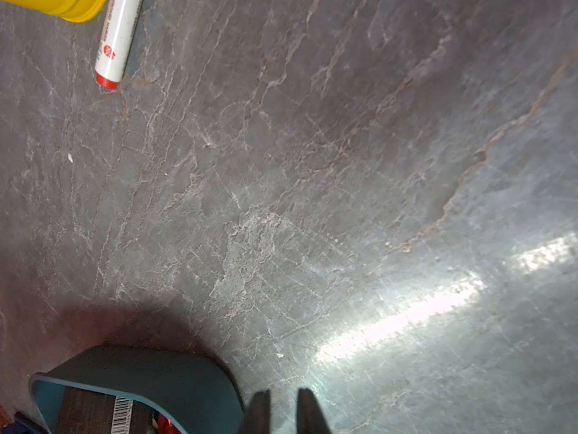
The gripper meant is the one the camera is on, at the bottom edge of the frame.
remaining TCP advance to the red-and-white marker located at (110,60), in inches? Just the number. 6.2
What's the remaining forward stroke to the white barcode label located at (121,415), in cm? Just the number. 11.6
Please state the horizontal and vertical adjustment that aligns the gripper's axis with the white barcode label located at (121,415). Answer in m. left: 0.154 / down: 0.173
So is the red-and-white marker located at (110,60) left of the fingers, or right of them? left
